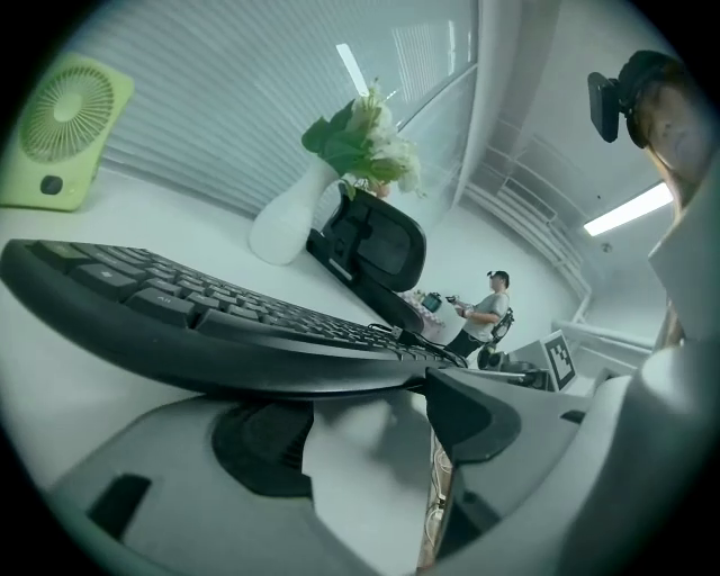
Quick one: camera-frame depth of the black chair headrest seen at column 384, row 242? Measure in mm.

It's roughly 383 millimetres from the lens.

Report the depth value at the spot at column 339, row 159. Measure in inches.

It's roughly 9.1 inches from the lens.

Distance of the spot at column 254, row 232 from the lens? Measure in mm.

The depth is 259 millimetres.

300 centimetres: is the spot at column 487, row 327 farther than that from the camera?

no

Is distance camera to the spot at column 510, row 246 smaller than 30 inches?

no

